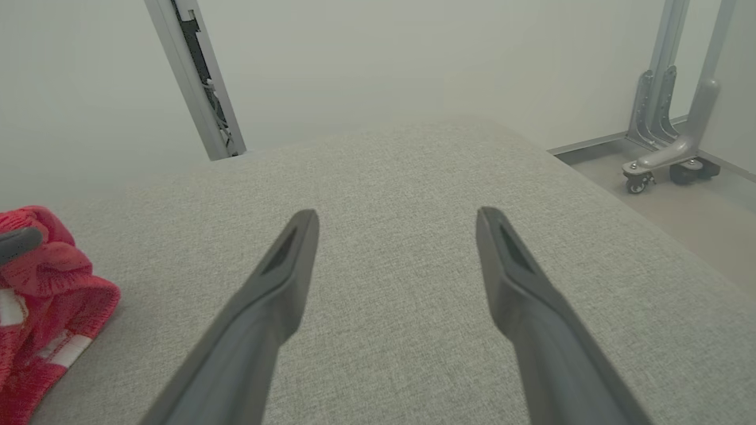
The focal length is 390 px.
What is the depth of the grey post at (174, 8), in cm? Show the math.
Physical size ≈ 7.6 cm
Edge pixels: (150, 17), (196, 0)
Apparent size = sqrt((196 - 150)^2 + (17 - 0)^2) = 49 px
Depth = focal length * physical size / apparent size = 390 * 7.6 / 49 = 60.5 cm
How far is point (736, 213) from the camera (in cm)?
80.3
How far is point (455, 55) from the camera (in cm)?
77.7
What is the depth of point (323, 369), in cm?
21.0
